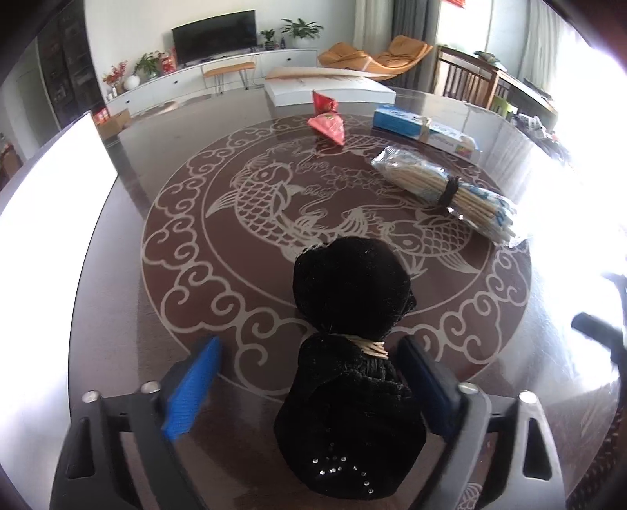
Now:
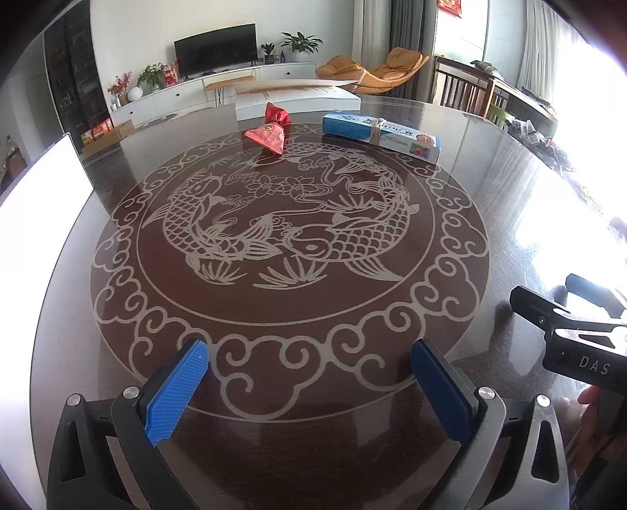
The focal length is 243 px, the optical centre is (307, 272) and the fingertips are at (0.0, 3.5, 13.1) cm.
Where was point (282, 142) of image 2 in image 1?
[342, 133]
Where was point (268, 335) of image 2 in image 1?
[395, 326]
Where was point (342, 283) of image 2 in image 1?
[440, 276]
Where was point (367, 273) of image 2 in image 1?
[455, 267]
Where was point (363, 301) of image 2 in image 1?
[458, 291]
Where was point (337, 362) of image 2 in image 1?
[450, 344]
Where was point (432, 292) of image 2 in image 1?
[499, 282]
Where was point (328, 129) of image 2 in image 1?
[378, 123]
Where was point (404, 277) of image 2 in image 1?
[480, 270]
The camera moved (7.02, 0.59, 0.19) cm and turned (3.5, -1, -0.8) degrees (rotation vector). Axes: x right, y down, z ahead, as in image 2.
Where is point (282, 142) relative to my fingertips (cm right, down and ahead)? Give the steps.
Same point in image 1: (342, 133)
Lens distortion: too large to triangulate
Estimated depth ~ 23.2 cm
Right of the camera ~ -2.6 cm
Down from the camera ~ -13.9 cm
From the fingertips = (right, down, depth) - fingertips = (-2.6, -13.9, 23.2) - (0.0, 3.5, 13.1) = (-2.6, -17.4, 10.1) cm
Is that point where the fingertips would close? no
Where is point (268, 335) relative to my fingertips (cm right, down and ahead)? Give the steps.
Same point in image 1: (395, 326)
Lens distortion: small
Without the rotation = (395, 326) rotated by (-3.5, 1, 0.8) degrees = (400, 344)
Shift in x = 400 - 268 = 132 px
Pixels from centre = 400 - 307 = 93 px
Depth = (focal length * move right - pixels from centre * move ahead) / shift = (243 * 7.02 - 93 * 0.19) / 132 = (1705.86 - 17.67) / 132 = 1688.19 / 132 = 12.8 cm
Right of the camera = (x - centre x) * depth / focal length = (268 - 307) * 12.8 / 243 = -2.1 cm
Down from the camera = (y - centre y) * depth / focal length = (335 - 272) * 12.8 / 243 = 3.3 cm
From the fingertips = (right, down, depth) - fingertips = (-2.1, 3.3, 12.8) - (0.0, 3.5, 13.1) = (-2.1, -0.2, -0.3) cm
Is that point where the fingertips would close? maybe
